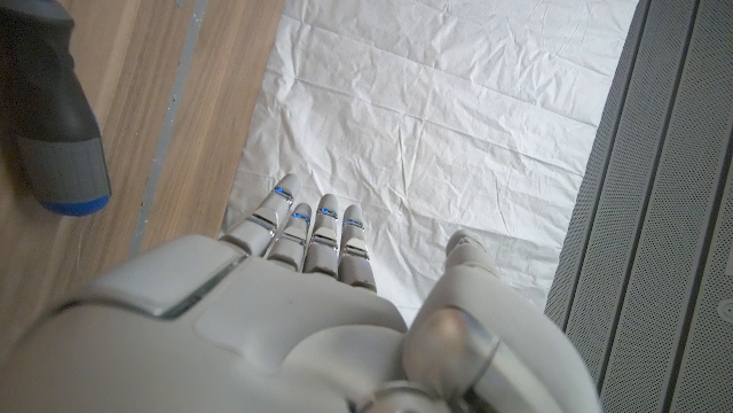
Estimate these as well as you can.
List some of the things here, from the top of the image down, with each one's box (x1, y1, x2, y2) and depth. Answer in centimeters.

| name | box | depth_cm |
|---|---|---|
| white cloth sheet | [222, 0, 637, 322] | 59.5 |
| grey perforated metal panel | [545, 0, 649, 329] | 135.8 |
| grey perforated metal panel | [566, 0, 695, 381] | 120.7 |

